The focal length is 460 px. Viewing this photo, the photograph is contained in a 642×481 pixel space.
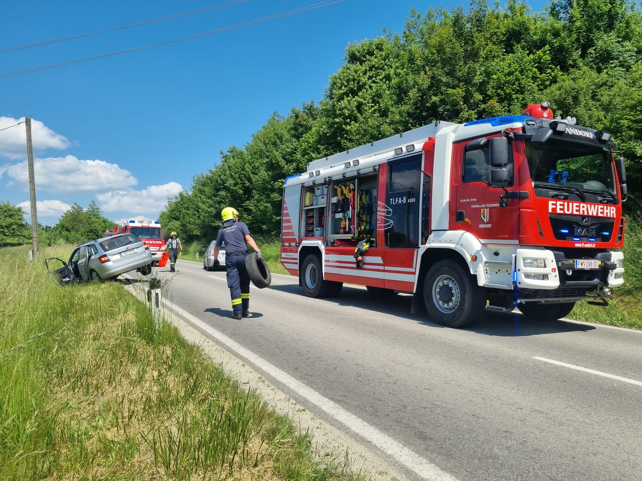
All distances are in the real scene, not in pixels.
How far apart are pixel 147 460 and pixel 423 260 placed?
243 inches

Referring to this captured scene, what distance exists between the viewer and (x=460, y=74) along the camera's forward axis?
54.1 ft

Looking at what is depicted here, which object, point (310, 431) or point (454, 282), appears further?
point (454, 282)

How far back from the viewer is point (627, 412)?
3.78m

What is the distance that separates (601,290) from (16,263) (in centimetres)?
1214

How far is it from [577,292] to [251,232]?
1225 inches

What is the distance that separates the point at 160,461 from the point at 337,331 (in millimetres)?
4691

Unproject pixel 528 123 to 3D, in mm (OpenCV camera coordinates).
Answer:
(3036, -1705, 6738)

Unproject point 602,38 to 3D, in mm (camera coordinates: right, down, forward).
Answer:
(11350, -8145, 18562)

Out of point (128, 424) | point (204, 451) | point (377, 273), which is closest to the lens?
point (204, 451)

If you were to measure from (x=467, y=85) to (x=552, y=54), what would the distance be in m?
5.60

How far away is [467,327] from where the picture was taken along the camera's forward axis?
7.31 meters

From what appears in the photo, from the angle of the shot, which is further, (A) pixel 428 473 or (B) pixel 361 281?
(B) pixel 361 281

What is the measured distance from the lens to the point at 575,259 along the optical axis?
6730mm

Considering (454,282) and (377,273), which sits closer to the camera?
(454,282)

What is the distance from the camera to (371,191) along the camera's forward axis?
9.66 m

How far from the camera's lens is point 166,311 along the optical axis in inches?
356

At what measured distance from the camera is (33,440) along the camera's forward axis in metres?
2.65

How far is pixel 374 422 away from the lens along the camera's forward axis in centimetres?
365

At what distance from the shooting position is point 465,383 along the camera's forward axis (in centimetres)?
457

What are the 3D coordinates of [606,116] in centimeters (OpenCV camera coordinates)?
(770, -334, 1245)

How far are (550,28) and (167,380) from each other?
21.5 meters

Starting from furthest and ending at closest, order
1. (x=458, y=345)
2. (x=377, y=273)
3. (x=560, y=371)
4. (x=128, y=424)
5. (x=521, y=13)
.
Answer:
(x=521, y=13)
(x=377, y=273)
(x=458, y=345)
(x=560, y=371)
(x=128, y=424)
